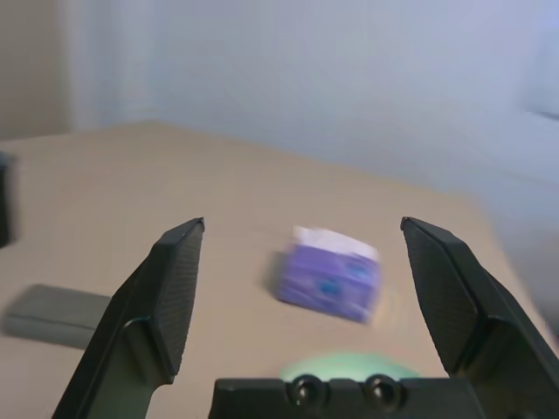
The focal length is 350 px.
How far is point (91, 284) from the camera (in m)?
0.43
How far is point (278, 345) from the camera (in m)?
0.41
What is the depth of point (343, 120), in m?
1.15
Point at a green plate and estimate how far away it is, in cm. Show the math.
Position in the image: (358, 367)
Edge pixels: (288, 367), (404, 367)
Span in pixels = 404 − 288 = 116 px
Physical span ≈ 13.6 cm
Distance = focal length × physical span ÷ span in pixels = 350 × 13.6 ÷ 116 = 41.0 cm
